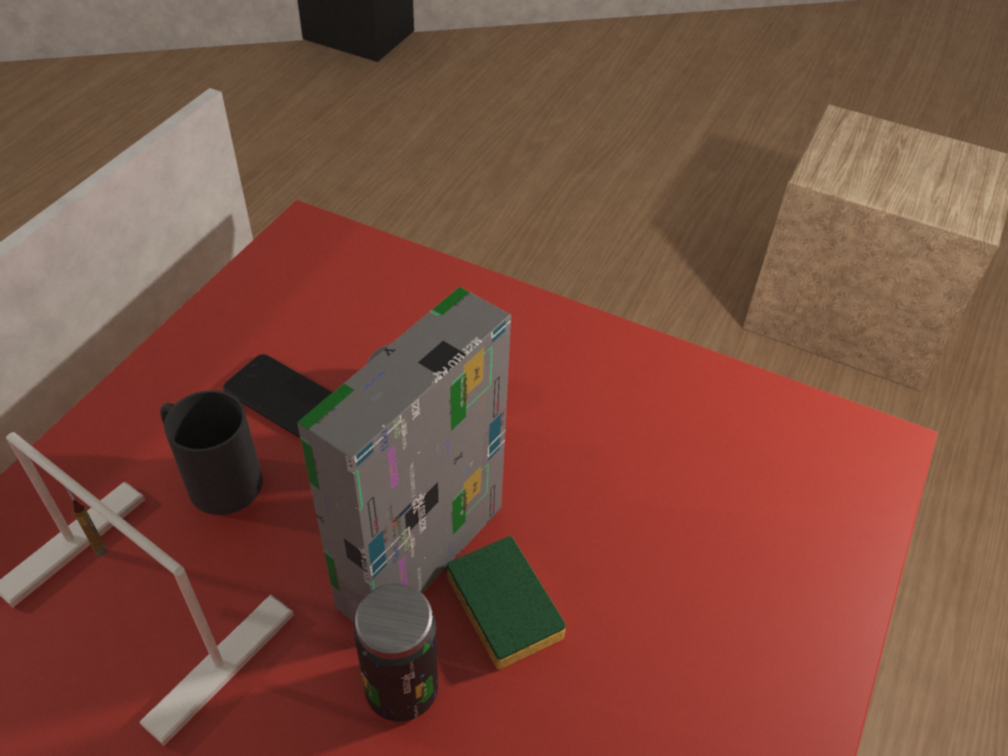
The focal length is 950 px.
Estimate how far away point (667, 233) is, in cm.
254.3
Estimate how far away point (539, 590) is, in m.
0.924
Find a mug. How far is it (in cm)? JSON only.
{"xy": [220, 466], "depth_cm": 94.4}
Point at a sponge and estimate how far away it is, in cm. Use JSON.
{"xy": [505, 601], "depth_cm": 91.5}
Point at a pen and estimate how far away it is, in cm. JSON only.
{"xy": [89, 528], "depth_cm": 86.6}
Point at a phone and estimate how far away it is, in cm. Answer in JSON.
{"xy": [275, 391], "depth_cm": 110.8}
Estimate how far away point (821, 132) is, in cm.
210.4
